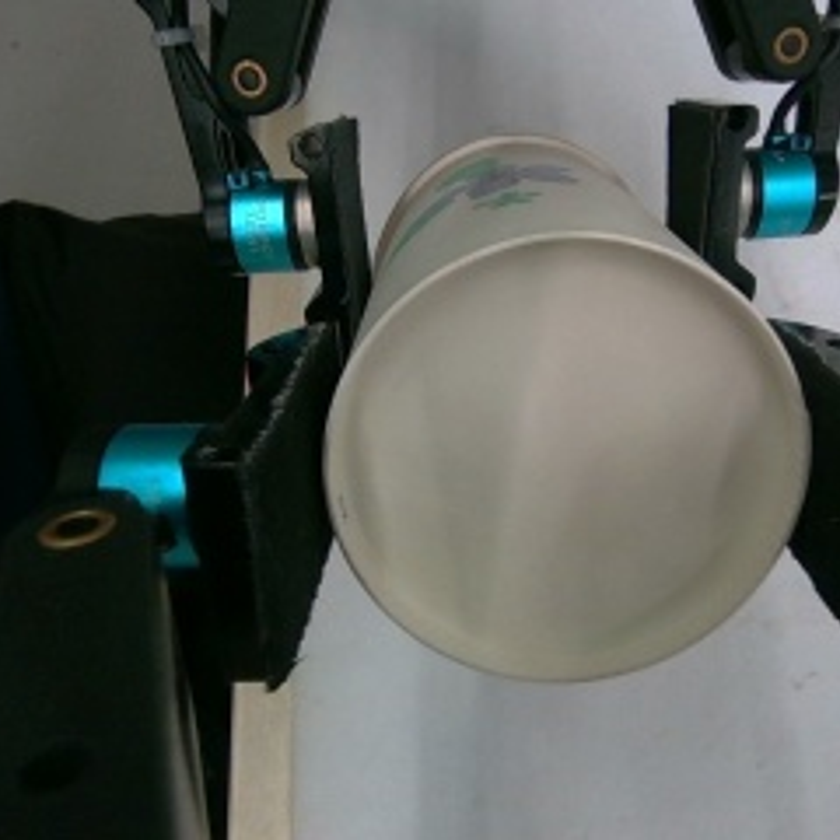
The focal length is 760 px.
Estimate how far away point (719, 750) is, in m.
0.178
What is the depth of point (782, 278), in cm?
22.9
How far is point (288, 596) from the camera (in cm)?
8.3
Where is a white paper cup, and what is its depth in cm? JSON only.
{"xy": [568, 428], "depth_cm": 8.5}
